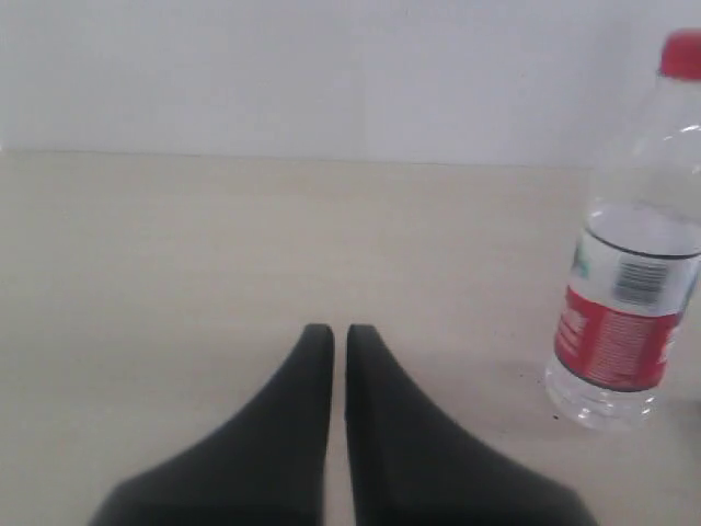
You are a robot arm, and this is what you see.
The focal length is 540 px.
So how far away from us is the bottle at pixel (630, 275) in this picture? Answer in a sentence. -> The bottle at pixel (630, 275) sits 26 cm from the camera.
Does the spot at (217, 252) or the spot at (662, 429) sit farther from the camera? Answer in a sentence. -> Looking at the spot at (217, 252) and the spot at (662, 429), the one further back is the spot at (217, 252).
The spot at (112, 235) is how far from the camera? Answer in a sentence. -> The estimated depth of the spot at (112, 235) from the camera is 52 cm.
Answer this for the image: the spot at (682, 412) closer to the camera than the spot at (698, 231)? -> Nope.
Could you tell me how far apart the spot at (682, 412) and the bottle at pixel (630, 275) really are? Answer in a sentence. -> Measured point to point, the spot at (682, 412) and the bottle at pixel (630, 275) are 16 cm apart.
